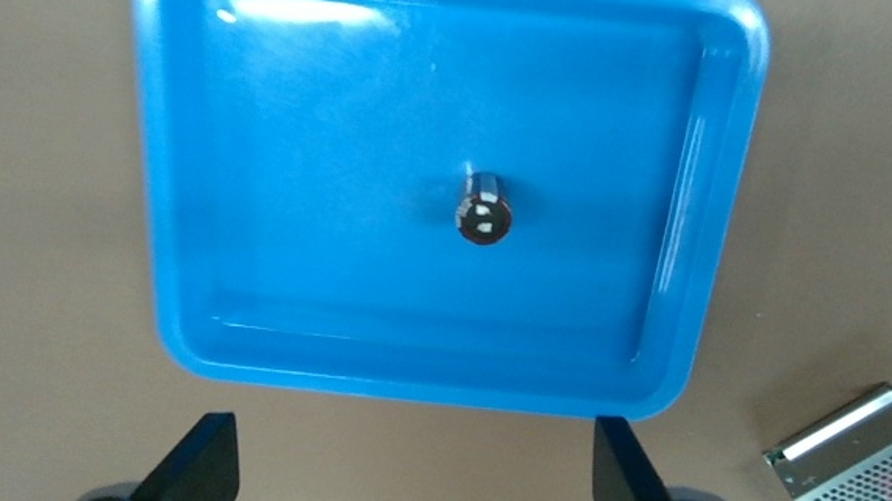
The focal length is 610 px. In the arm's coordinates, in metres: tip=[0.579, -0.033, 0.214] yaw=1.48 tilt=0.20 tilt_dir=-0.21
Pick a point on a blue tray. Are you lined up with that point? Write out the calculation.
Blue tray: pixel (331, 85)
Going straight down, the gripper lands at: (444, 218)
Gap right in the picture ≈ -0.063 m
Gap up in the picture ≈ 0.083 m
Picture right, in the arm's axes = (cos(yaw), sin(yaw)) = (cos(1.48), sin(1.48)) = (0.091, 0.996)
Picture up, in the arm's axes = (-sin(yaw), cos(yaw)) = (-0.996, 0.091)
Move = gap right · picture right + gap up · picture up = -0.063 · (0.091, 0.996) + 0.083 · (-0.996, 0.091) = (-0.088, -0.055) m
Goal = tip + move = (0.579, -0.033) + (-0.088, -0.055) = (0.491, -0.088) m
Distance to move = √((-0.088)² + (-0.055)²) = 0.104 m
Lined up (within 0.02 m)? 0.104 ≥ 0.02, so no
